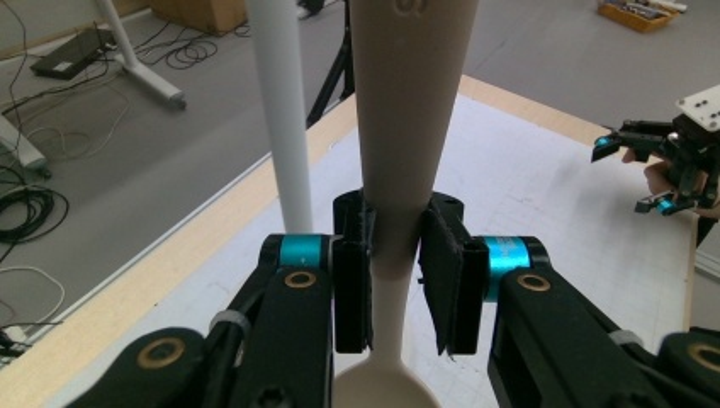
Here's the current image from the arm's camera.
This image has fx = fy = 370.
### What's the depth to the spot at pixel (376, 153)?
8.2 cm

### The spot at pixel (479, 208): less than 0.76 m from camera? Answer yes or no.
yes

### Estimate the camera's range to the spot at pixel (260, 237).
47.2 cm

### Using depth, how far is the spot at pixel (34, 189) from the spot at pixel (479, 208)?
156.9 cm

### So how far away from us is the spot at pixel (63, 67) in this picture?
172.1 cm

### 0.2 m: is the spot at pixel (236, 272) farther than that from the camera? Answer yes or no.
yes

